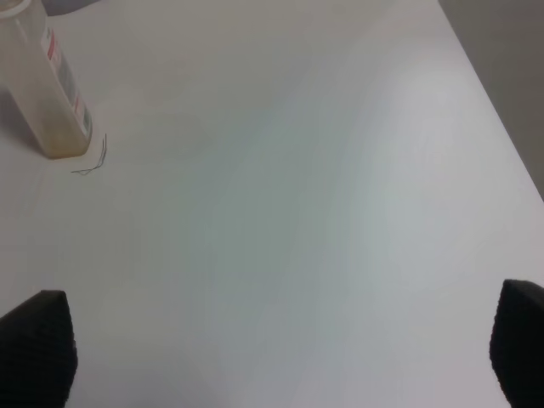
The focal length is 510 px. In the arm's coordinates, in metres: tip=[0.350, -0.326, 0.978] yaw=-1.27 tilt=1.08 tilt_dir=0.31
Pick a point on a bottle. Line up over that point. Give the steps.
Bottle: pixel (35, 70)
Going straight down, the gripper lands: below the image
Offset right in the image: about -0.186 m
Offset up in the image: about 0.284 m
Image right, in the arm's axes = (cos(yaw), sin(yaw)) = (cos(-1.27), sin(-1.27)) = (0.296, -0.955)
Image up, in the arm's axes = (-sin(yaw), cos(yaw)) = (0.955, 0.296)
Move = offset right * image right + offset up * image up = -0.186 * (0.296, -0.955) + 0.284 * (0.955, 0.296) = (0.216, 0.262) m
Goal = tip + move = (0.350, -0.326) + (0.216, 0.262) = (0.566, -0.064) m
Length of the move = sqrt(0.216^2 + 0.262^2) = 0.340 m
Lined up already (within 0.02 m)? 0.340 >= 0.02, so no
